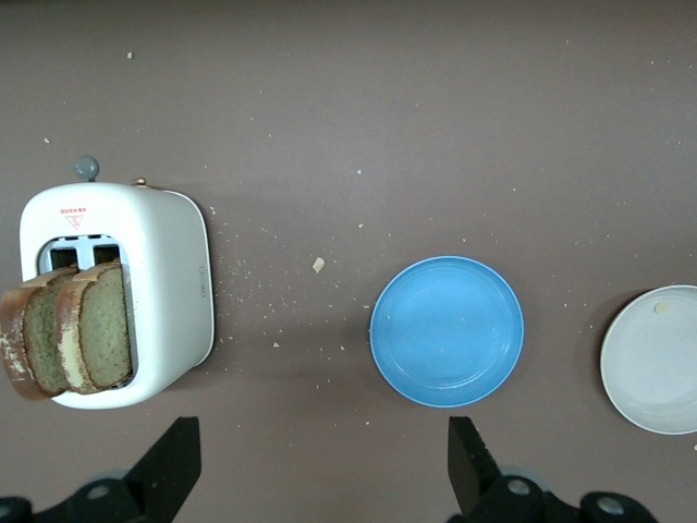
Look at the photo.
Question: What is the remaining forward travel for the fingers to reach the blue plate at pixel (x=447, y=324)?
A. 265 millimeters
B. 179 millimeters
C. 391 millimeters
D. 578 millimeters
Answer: C.

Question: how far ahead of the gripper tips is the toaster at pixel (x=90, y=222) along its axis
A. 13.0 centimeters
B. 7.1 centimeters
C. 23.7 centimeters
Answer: C.

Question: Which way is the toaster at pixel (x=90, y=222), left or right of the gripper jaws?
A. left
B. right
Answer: A.

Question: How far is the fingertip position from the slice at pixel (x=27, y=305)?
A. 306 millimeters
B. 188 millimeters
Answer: A.

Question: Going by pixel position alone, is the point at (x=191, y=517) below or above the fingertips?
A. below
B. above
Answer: A.

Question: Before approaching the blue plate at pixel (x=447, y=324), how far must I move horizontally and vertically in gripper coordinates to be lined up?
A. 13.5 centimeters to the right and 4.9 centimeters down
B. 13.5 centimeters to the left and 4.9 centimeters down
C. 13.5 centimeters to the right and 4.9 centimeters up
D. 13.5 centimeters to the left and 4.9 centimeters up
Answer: A.

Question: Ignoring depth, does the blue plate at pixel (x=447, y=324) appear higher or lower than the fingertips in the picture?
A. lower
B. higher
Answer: B.

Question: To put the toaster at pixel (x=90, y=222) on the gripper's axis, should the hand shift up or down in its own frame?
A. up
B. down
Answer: A.

